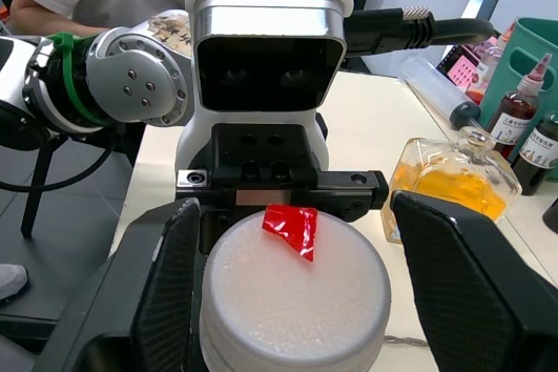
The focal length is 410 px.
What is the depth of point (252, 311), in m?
0.08
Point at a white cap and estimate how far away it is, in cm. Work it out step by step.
Location: (293, 327)
Opposite edges: (201, 315), (387, 318)
Size in pixels = √((387 - 201)² + (318 - 315)²) = 186 px
Real size ≈ 3.6 cm
Distance from the camera = focal length · real size / size in pixels = 410 · 3.6 / 186 = 7.9 cm
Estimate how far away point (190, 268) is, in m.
0.10
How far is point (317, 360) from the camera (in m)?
0.07
